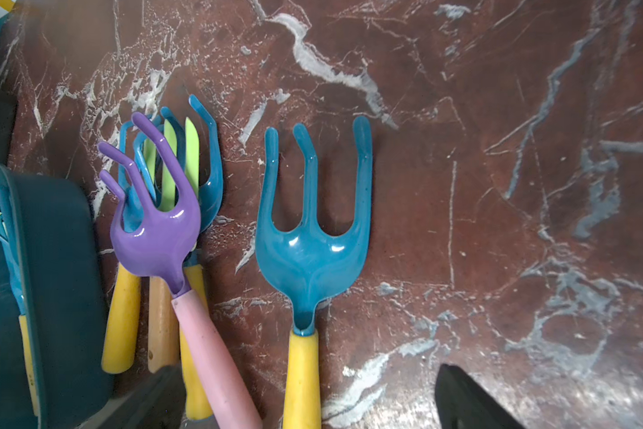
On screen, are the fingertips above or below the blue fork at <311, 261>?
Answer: In the shot, the fingertips are below the blue fork at <311, 261>.
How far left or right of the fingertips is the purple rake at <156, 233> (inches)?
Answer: The left-right offset of the purple rake at <156, 233> with respect to the end effector is 4 inches to the left.
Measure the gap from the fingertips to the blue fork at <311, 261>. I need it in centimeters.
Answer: Right now, the blue fork at <311, 261> is 9 centimeters from the gripper tips.
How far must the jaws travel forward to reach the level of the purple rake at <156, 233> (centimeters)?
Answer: Measured along the approach axis, the fingertips are short of the purple rake at <156, 233> by 12 centimeters.
